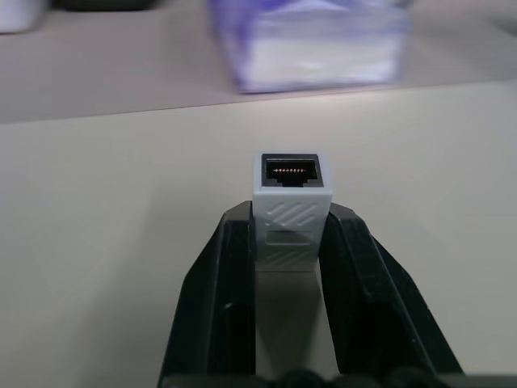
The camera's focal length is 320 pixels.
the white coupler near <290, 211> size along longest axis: 4cm.
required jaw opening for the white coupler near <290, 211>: 2cm.
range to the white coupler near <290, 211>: 8cm.
